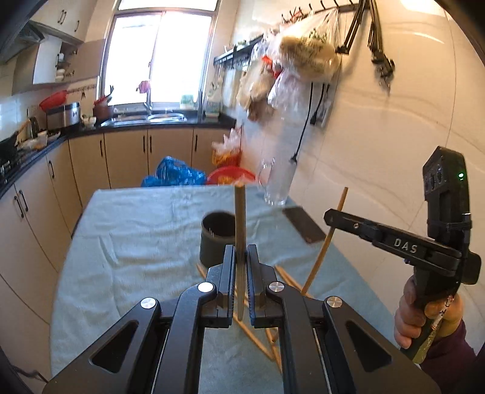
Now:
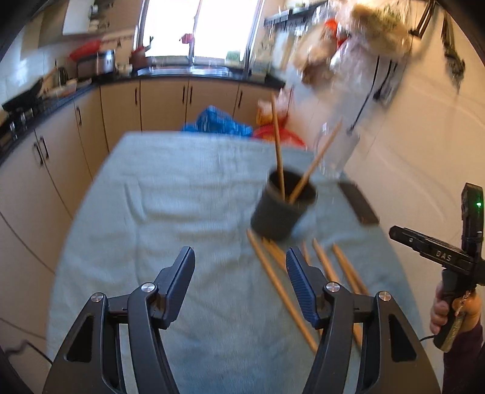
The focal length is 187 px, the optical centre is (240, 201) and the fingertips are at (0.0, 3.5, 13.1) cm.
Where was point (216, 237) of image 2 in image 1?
[173, 272]
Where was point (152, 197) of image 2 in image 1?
[121, 245]
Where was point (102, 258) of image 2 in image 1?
[88, 295]
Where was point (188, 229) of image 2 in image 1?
[151, 269]
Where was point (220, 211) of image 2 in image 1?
[175, 251]
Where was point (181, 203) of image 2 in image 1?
[144, 248]
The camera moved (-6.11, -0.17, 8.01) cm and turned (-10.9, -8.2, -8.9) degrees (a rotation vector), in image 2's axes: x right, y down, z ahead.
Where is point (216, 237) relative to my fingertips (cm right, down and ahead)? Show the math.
In image 1: (173, 272)
Lens distortion: too large to triangulate
Estimated depth ≈ 29.3 cm
Right of the camera ≈ -3.9 cm
Down from the camera ≈ 5.7 cm
From the fingertips = (right, down, depth) - fingertips = (-3.9, 5.7, 29.3) - (0.0, 3.5, 13.1) = (-3.9, 2.2, 16.2) cm
Is that point where the fingertips would close? no
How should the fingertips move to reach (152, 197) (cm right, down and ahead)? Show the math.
In image 1: (121, 245)
Lens distortion: too large to triangulate
Estimated depth ≈ 32.0 cm
Right of the camera ≈ -16.6 cm
Down from the camera ≈ -0.8 cm
From the fingertips = (right, down, depth) - fingertips = (-16.6, -0.8, 32.0) - (0.0, 3.5, 13.1) = (-16.6, -4.3, 18.9) cm
Is that point where the fingertips would close? no
